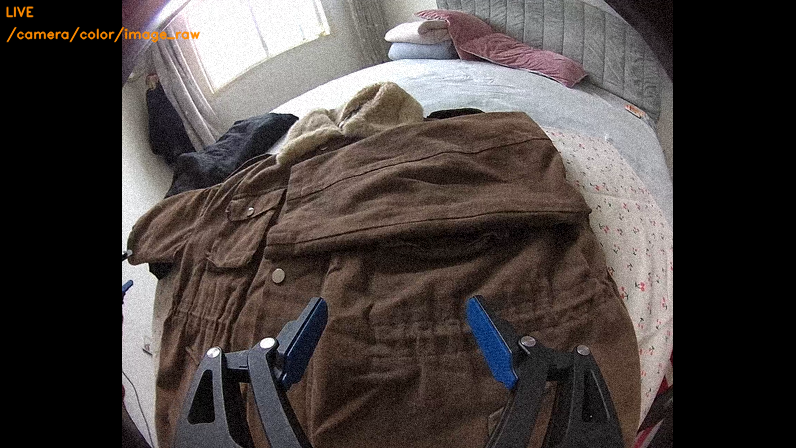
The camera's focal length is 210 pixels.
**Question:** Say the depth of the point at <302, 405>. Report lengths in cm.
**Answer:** 10.8

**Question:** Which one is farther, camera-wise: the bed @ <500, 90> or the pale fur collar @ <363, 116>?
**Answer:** bed

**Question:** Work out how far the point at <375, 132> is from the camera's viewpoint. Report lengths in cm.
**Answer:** 27.3

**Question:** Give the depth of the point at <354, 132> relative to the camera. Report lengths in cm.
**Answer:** 28.0

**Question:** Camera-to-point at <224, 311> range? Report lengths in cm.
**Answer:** 17.0

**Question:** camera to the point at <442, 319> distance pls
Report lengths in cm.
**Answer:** 13.2

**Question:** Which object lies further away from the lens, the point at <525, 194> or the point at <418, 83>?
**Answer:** point at <418, 83>

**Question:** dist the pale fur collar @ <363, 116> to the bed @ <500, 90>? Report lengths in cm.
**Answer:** 45.2

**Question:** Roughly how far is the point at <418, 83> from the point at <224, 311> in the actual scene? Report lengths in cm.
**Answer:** 73.2

